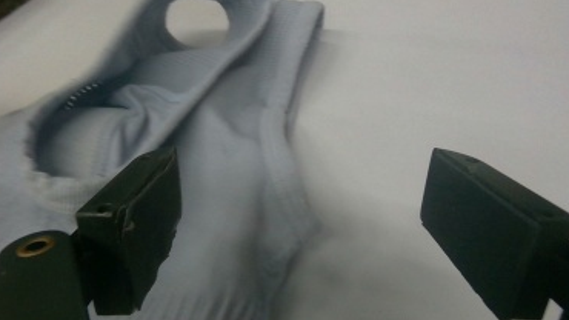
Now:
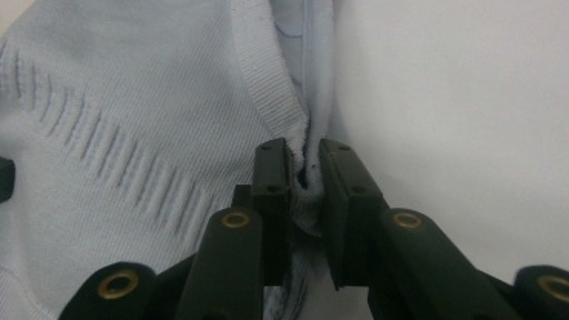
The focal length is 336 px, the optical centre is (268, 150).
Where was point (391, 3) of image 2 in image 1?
[363, 78]
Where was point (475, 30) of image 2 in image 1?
[431, 95]
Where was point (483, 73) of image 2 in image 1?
[440, 127]
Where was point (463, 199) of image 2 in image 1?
hidden
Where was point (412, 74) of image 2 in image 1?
[384, 131]
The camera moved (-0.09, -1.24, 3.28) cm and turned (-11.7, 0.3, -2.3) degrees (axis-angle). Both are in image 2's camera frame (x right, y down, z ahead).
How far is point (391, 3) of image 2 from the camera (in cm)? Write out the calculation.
Same point in image 1: (363, 78)
Lens distortion: small
Without the rotation = (363, 78) rotated by (11.7, -0.3, 2.3) degrees = (372, 6)
Parallax in x = 372 - 391 = -19 px
Pixels from centre = 372 - 268 = 104 px
Depth = (focal length * move right - pixels from centre * move ahead) / parallax = (336 * (-0.09) - 104 * 3.28) / (-19) = (-30.24 - 341.12) / (-19) = -371.36 / (-19) = 19.5 cm
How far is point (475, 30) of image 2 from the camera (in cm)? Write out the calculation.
Same point in image 1: (431, 95)
Lens distortion: small
Without the rotation = (431, 95) rotated by (11.7, -0.3, 2.3) degrees = (441, 28)
Parallax in x = 441 - 475 = -34 px
Pixels from centre = 441 - 268 = 173 px
Depth = (focal length * move right - pixels from centre * move ahead) / parallax = (336 * (-0.09) - 173 * 3.28) / (-34) = (-30.24 - 567.44) / (-34) = -597.68 / (-34) = 17.6 cm
